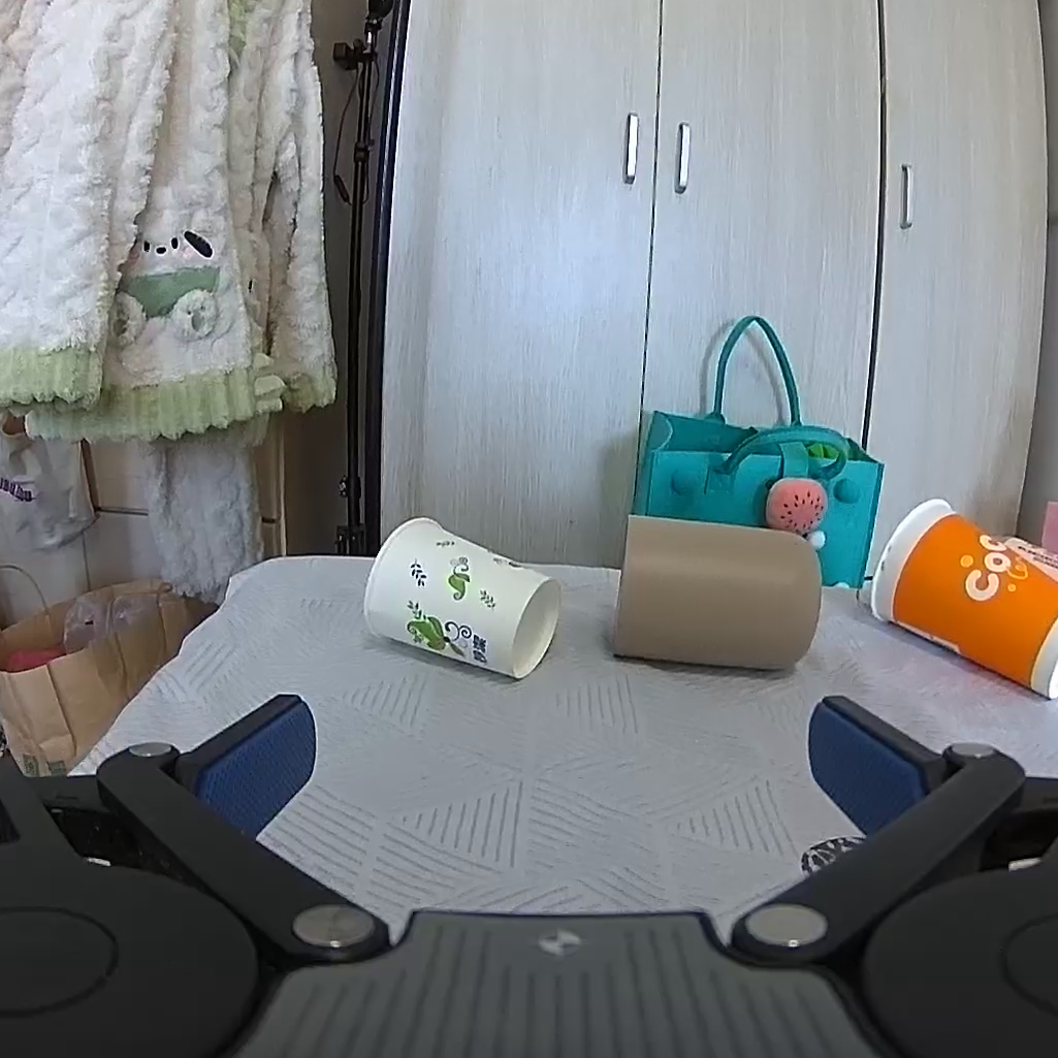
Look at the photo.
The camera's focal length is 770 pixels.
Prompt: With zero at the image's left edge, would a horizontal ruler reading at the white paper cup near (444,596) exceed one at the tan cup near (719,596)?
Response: no

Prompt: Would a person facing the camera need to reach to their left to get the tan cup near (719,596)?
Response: yes

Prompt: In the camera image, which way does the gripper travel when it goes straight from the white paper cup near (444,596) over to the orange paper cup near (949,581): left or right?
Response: right

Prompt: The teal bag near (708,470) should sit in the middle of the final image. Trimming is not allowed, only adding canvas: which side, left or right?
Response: right

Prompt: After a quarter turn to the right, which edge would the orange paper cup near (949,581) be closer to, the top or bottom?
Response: bottom

